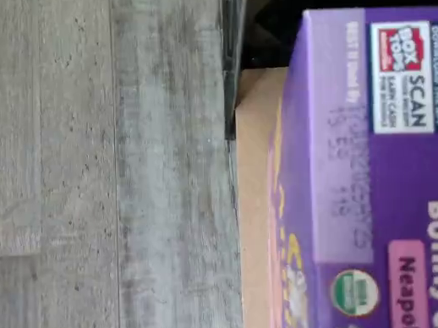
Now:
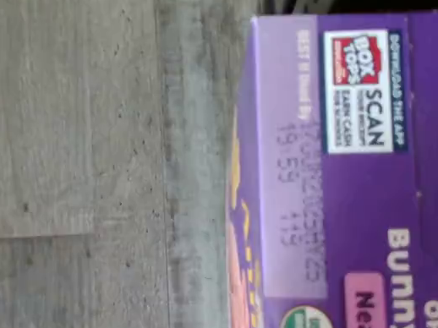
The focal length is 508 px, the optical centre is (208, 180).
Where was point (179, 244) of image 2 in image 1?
[132, 266]
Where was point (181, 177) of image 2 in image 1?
[135, 194]
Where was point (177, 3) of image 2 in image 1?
[134, 12]
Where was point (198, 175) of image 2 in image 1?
[153, 192]
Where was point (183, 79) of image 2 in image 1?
[138, 90]
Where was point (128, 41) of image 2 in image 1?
[81, 52]
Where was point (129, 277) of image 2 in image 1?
[78, 301]
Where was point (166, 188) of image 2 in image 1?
[119, 205]
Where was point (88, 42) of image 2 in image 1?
[39, 53]
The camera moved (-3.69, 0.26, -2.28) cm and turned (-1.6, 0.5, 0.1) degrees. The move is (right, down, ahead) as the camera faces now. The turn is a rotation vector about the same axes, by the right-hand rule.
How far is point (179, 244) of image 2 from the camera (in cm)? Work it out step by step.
Same point in image 1: (132, 266)
Lens distortion: small
With the camera's turn undone = (132, 266) rotated by (1.6, -0.5, -0.1) degrees = (128, 252)
Disparity in x = 128 - 179 = -51 px
Pixels from centre = 128 - 208 = -80 px
Depth = (focal length * move right - pixels from centre * move ahead) / disparity = (508 * (-3.69) - (-80) * (-2.28)) / (-51) = (-1874.52 - 182.4) / (-51) = -2056.92 / (-51) = 40.3 cm
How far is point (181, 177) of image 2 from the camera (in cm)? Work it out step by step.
Same point in image 1: (135, 194)
Lens distortion: small
With the camera's turn undone = (135, 194) rotated by (1.6, -0.5, -0.1) degrees = (131, 180)
Disparity in x = 131 - 181 = -50 px
Pixels from centre = 131 - 208 = -77 px
Depth = (focal length * move right - pixels from centre * move ahead) / disparity = (508 * (-3.69) - (-77) * (-2.28)) / (-50) = (-1874.52 - 175.56) / (-50) = -2050.08 / (-50) = 41.0 cm
